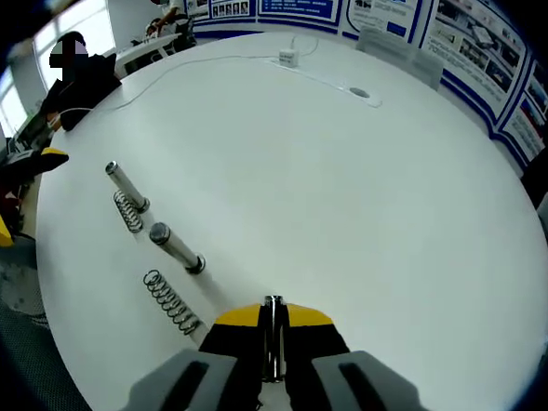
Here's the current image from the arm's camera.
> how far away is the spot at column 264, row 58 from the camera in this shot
It's roughly 39.2 cm from the lens.
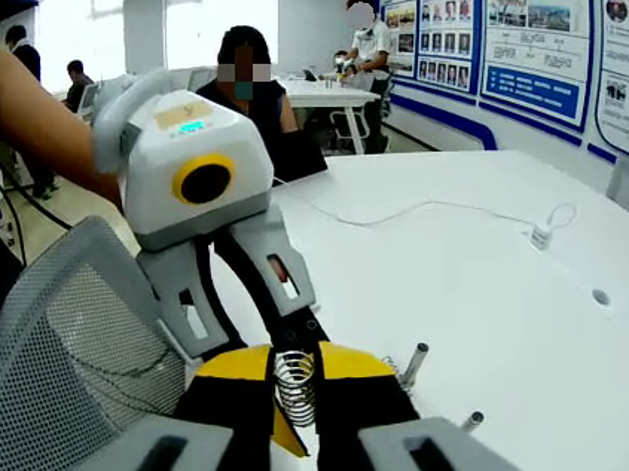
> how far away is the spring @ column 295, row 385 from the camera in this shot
It's roughly 11.3 cm from the lens.
